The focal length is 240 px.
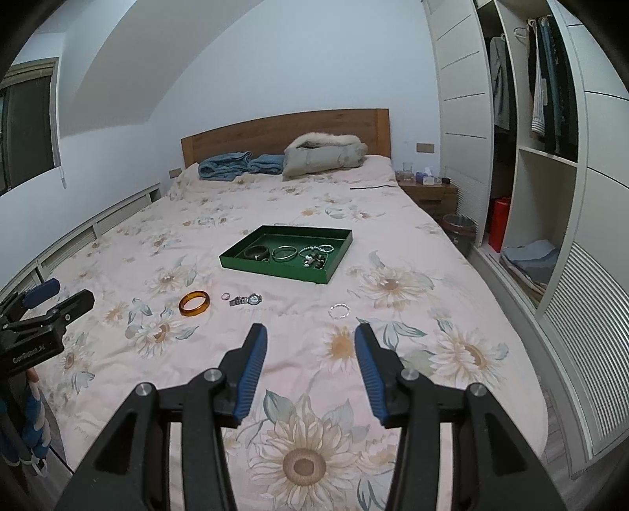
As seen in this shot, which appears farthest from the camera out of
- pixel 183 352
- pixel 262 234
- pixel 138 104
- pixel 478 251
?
pixel 138 104

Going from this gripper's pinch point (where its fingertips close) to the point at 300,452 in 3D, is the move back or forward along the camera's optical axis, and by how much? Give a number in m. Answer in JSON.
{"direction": "forward", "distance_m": 0.092}

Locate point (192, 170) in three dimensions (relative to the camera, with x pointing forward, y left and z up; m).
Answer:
(1.709, 0.976, 0.778)

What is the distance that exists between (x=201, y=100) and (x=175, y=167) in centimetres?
72.7

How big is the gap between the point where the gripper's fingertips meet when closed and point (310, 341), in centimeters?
26.0

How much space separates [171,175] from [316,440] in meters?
2.60

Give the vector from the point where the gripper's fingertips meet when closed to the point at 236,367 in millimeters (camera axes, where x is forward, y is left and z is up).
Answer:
(-48, 29, -2)

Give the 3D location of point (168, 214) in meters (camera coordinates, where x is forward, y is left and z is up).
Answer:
(1.220, 0.843, 0.300)

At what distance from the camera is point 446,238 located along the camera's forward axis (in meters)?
0.64

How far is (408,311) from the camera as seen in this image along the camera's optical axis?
0.40 meters

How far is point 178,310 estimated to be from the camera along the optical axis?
0.46 meters

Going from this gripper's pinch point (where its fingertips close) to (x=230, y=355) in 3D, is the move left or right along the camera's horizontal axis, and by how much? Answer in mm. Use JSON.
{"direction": "left", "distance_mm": 33}

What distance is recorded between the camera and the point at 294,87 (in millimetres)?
1564

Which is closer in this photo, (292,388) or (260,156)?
(292,388)

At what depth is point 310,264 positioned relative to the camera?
0.57 metres

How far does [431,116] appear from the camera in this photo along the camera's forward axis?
5.084 ft

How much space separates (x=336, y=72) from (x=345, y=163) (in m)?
0.91

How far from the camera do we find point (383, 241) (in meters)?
0.64

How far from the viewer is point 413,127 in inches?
63.98

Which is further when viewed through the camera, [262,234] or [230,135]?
[230,135]

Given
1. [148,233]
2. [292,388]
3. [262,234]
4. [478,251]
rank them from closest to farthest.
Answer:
[292,388] → [262,234] → [148,233] → [478,251]

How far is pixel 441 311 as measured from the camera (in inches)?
15.05

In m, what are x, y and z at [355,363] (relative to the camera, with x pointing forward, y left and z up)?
(0.323, -0.063, -0.140)

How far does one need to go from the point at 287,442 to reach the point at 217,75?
242.9 cm

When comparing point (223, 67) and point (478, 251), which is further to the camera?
point (223, 67)

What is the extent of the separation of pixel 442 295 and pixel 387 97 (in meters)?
1.82

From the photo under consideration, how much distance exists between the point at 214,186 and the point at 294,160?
2.045ft
